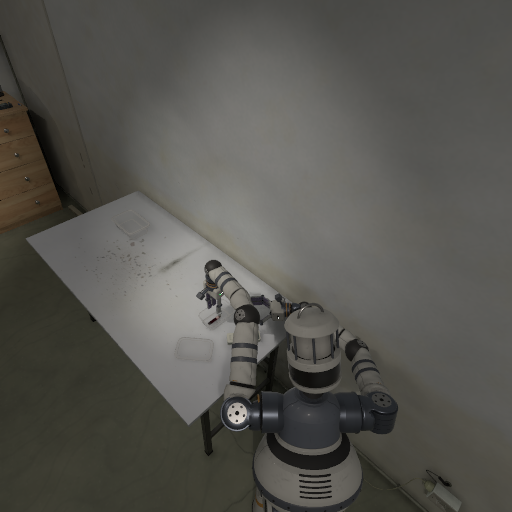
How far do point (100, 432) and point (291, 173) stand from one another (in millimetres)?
1713

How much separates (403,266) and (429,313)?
0.181 metres

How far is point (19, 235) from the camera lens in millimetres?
3118

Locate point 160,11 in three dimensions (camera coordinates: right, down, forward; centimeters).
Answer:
(-37.2, -95.2, 142.7)

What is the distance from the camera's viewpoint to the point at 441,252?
3.523 ft

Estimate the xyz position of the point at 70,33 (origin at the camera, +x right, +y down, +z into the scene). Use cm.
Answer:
(-102.0, -122.4, 201.6)

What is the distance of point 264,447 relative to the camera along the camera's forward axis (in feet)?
3.645

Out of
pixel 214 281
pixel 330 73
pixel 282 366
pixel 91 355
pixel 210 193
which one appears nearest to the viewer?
pixel 330 73

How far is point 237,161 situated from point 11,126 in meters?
2.216

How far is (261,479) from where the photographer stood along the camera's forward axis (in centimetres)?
106.7

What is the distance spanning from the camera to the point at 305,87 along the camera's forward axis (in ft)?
3.714

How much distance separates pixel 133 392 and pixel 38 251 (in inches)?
37.63

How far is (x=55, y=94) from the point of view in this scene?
2587 millimetres

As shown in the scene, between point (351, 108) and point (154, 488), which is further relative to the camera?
point (154, 488)

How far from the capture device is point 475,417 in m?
1.281

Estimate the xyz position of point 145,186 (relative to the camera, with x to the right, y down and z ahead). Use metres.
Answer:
(-0.684, -0.430, 2.268)

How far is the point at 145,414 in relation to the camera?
206.5 centimetres

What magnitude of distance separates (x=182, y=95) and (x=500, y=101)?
1206 mm

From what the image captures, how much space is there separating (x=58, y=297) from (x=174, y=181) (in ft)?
4.531

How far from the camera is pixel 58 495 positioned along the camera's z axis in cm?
176.5

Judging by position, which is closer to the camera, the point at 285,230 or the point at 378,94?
the point at 378,94

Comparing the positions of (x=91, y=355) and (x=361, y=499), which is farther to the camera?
(x=91, y=355)

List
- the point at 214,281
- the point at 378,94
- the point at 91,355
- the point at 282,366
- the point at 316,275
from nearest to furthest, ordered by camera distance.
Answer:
the point at 378,94, the point at 214,281, the point at 316,275, the point at 282,366, the point at 91,355
